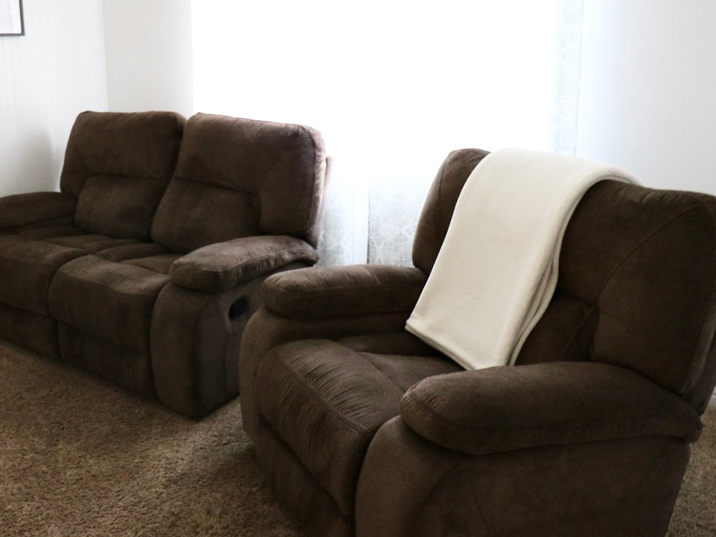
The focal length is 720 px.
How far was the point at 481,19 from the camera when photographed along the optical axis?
2825 mm

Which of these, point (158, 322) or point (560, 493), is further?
point (158, 322)

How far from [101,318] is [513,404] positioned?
167 cm

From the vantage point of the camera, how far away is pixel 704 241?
1777mm

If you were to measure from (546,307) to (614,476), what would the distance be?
46cm

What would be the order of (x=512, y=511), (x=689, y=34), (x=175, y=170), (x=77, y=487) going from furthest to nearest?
1. (x=175, y=170)
2. (x=689, y=34)
3. (x=77, y=487)
4. (x=512, y=511)

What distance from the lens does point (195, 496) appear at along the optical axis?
2.19 metres

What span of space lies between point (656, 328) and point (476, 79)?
1394mm

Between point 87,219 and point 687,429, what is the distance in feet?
8.53

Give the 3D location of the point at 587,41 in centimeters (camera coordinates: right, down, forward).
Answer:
(83, -85, 279)

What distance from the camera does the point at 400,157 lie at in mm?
3085

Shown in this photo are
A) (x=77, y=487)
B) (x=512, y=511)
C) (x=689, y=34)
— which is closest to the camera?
(x=512, y=511)

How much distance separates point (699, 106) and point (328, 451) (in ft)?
5.91

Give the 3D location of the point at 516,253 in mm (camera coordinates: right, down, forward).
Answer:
(415, -49, 2074)

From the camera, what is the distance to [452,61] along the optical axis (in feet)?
9.53

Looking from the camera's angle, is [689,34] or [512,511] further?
[689,34]

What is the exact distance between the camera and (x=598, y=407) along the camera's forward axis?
1688 millimetres

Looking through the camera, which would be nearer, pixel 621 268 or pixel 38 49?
pixel 621 268

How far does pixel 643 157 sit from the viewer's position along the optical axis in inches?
110

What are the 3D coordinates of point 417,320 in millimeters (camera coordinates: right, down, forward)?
(163, 147, 2246)

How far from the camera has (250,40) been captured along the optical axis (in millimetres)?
3359

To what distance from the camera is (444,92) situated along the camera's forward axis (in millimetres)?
2945

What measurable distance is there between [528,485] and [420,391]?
293 millimetres
